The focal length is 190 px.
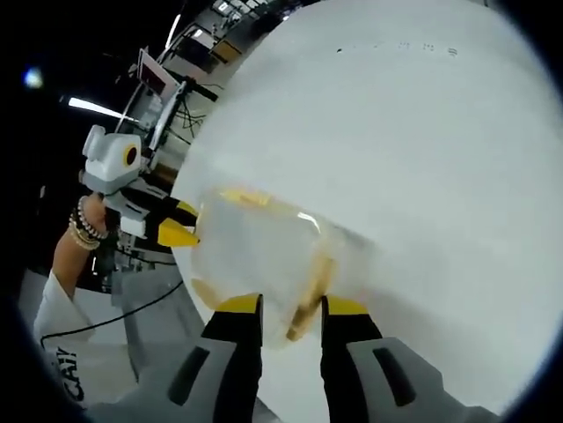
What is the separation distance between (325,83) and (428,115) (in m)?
0.173

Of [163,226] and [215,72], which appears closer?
[163,226]

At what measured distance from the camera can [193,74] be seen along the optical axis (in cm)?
373.1

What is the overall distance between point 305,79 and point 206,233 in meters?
0.307

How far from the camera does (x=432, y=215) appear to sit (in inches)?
5.07

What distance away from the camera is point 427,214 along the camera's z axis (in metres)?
0.131

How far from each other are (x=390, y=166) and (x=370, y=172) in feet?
0.071

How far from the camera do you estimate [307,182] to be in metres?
0.221

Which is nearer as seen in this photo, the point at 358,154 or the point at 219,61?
the point at 358,154

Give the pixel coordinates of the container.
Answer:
(264, 251)

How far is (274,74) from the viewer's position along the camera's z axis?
13.85 inches

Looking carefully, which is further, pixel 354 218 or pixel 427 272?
pixel 354 218

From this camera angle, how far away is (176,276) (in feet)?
1.365

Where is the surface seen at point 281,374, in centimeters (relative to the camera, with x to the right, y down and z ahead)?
(-1.0, 20.4, 17.5)

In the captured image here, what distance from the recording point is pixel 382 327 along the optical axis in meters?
0.131

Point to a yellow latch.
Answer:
(310, 295)

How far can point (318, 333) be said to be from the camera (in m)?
0.166

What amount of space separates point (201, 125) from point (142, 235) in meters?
0.563

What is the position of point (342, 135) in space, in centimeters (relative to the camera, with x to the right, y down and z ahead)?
(6.5, -9.6, 20.5)
